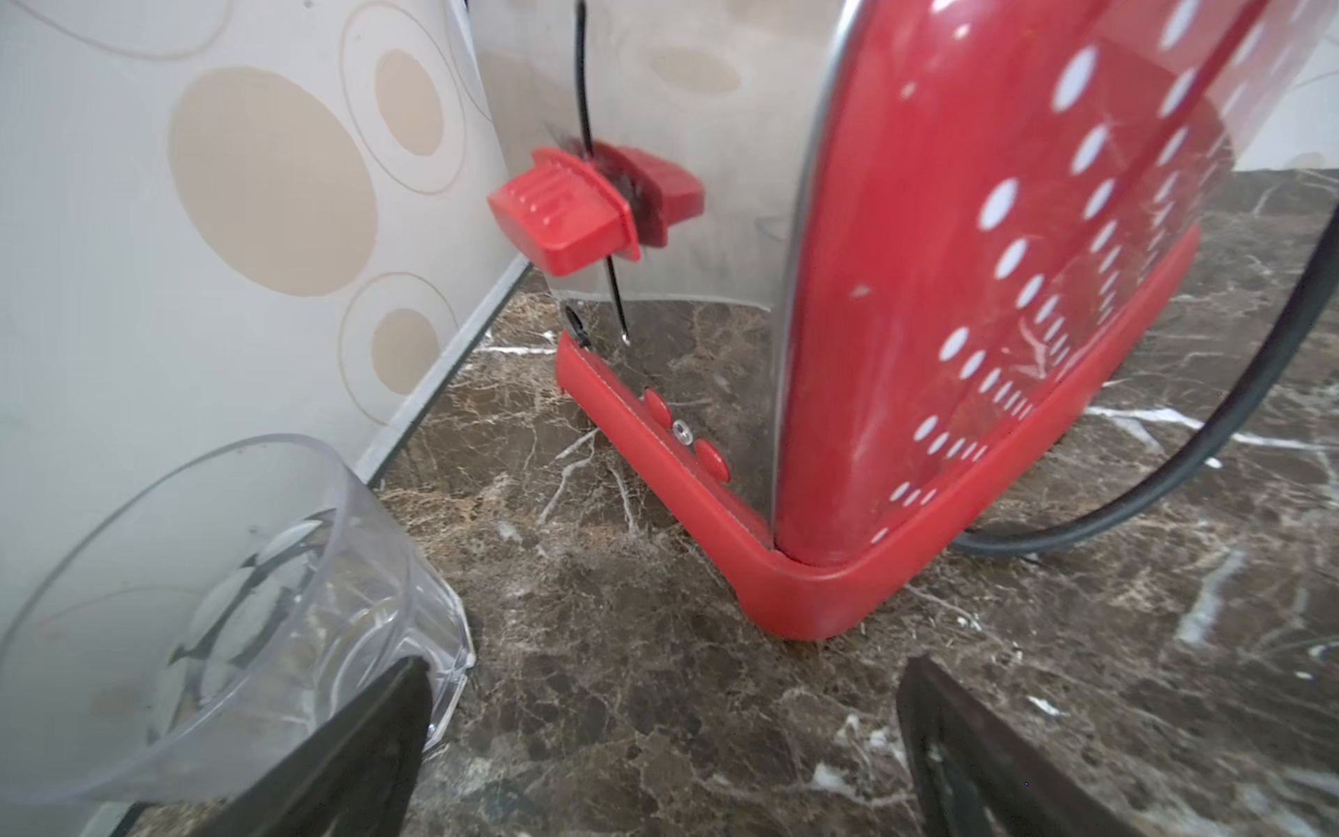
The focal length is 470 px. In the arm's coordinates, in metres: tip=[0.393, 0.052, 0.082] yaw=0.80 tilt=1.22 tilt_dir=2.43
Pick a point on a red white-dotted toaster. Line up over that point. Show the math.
Red white-dotted toaster: at (978, 289)
Going straight down, the gripper lands at: (701, 754)
Offset right in the picture ~ 0.061 m
Offset up in the picture ~ 0.039 m
Picture right, in the arm's axes = (cos(yaw), sin(yaw)) = (cos(0.80), sin(0.80)) = (0.697, 0.717)
Picture up, in the arm's axes = (-sin(yaw), cos(yaw)) = (-0.717, 0.697)
Move = offset right * picture right + offset up * picture up = 0.061 * (0.697, 0.717) + 0.039 * (-0.717, 0.697) = (0.015, 0.071) m
Goal = tip + move = (0.393, 0.052) + (0.015, 0.071) = (0.408, 0.123) m
Length of the move = sqrt(0.015**2 + 0.071**2) = 0.073 m
Lined up to begin with (within 0.02 m)? 0.073 >= 0.02, so no
